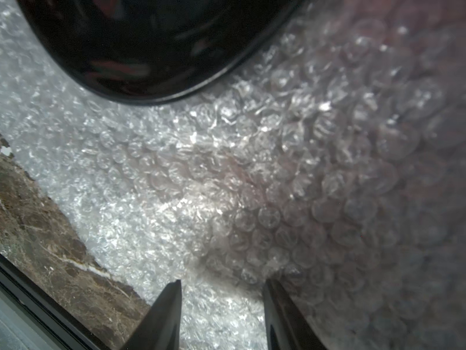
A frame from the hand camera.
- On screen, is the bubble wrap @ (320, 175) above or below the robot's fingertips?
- above
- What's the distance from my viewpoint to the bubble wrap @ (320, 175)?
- 7 centimeters
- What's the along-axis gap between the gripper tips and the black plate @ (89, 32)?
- 4 centimeters
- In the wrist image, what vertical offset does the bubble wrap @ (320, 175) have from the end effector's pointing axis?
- up by 6 centimeters
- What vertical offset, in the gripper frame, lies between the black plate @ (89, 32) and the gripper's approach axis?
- up by 10 centimeters
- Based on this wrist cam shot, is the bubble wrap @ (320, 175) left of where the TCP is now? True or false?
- false
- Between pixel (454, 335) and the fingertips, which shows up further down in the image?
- pixel (454, 335)
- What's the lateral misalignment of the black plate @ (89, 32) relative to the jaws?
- left by 6 centimeters
